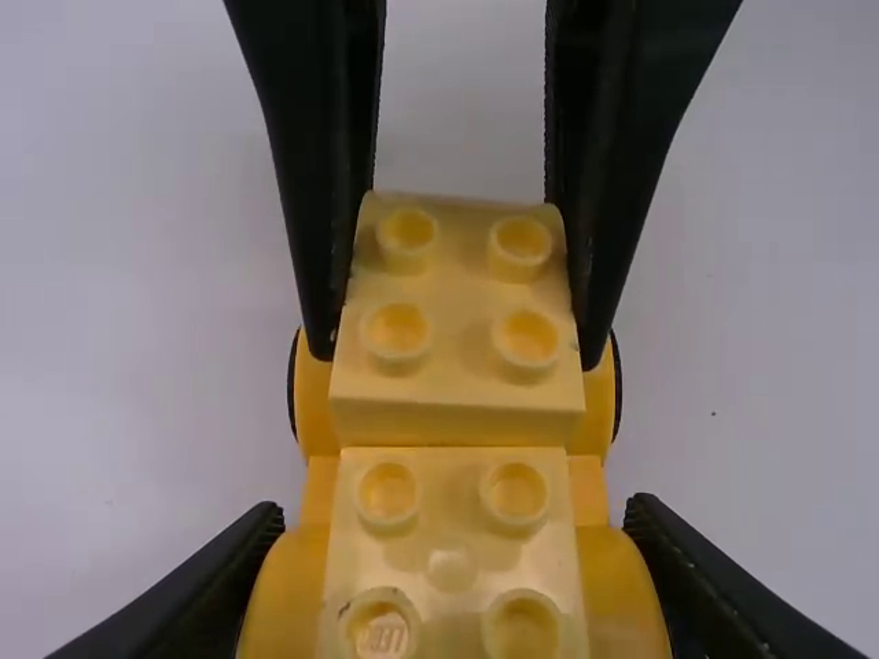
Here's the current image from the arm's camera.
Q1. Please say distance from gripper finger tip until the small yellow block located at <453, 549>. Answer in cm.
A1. Something like 2.5 centimeters.

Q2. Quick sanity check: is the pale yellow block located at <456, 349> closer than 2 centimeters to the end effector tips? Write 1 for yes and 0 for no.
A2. 0

